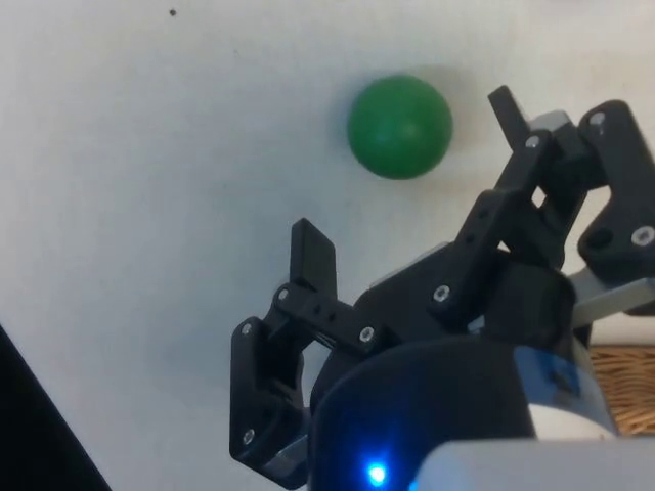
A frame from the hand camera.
[INFO] the ball span across: 4 cm
[INFO] range to the ball: 24 cm
